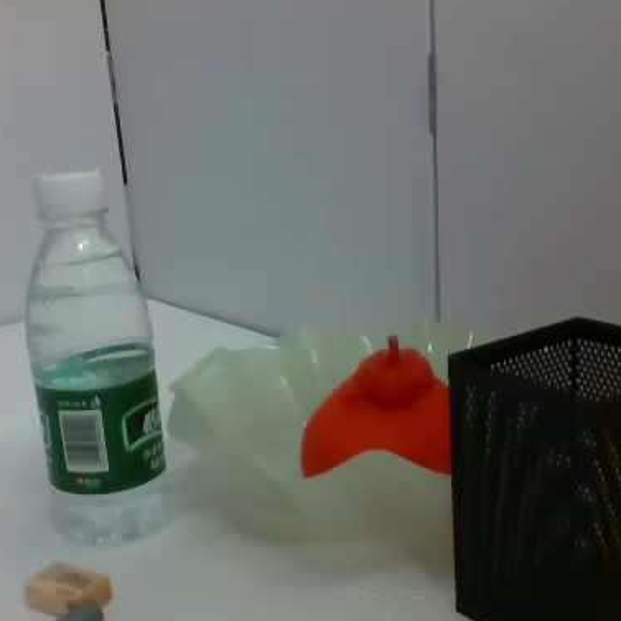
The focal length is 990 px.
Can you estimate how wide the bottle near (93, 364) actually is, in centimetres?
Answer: 5.8 cm
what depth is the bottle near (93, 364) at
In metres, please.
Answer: 0.461 m
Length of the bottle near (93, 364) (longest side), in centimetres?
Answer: 17.8 cm
